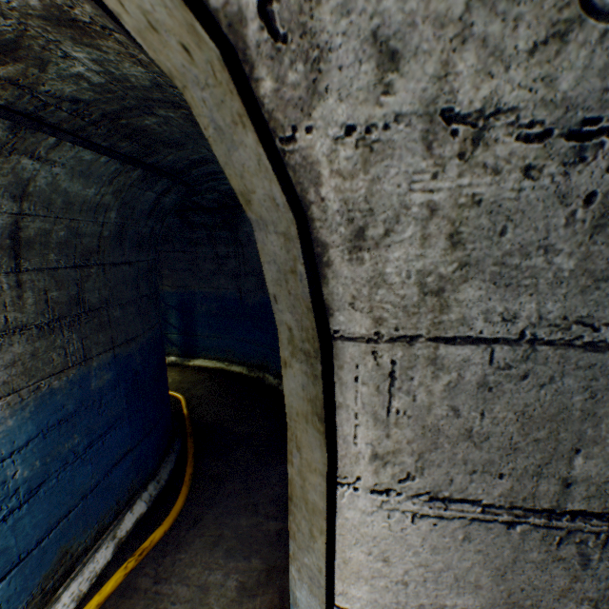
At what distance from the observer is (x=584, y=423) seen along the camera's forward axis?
536 millimetres

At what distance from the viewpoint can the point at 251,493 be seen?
301cm

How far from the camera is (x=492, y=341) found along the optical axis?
20.3 inches

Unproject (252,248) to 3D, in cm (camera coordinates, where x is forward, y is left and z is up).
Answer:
(512, 87, 94)

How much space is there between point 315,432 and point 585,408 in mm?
484

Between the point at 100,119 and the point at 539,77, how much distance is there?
73.8 inches

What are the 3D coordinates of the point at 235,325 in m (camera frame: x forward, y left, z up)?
(5.70, 1.29, -0.40)

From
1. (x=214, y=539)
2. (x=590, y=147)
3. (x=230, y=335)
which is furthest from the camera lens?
(x=230, y=335)

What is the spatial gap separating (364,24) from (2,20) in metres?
1.23

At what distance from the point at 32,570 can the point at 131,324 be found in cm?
167

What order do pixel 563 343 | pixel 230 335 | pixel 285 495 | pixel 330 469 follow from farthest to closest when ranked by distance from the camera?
pixel 230 335 > pixel 285 495 > pixel 330 469 > pixel 563 343

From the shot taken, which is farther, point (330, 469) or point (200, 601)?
point (200, 601)

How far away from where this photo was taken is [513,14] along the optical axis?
33 centimetres

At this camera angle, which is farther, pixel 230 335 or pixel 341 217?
pixel 230 335

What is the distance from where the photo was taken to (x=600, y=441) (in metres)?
0.54

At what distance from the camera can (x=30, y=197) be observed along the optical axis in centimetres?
165

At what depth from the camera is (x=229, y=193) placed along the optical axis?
4074 mm

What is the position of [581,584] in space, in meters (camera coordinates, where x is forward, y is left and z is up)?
(0.61, -0.55, -0.56)

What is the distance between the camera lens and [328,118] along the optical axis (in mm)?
398

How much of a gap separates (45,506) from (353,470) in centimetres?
235

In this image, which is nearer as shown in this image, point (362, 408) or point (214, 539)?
point (362, 408)

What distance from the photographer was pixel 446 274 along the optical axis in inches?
19.0

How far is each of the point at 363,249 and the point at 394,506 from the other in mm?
527
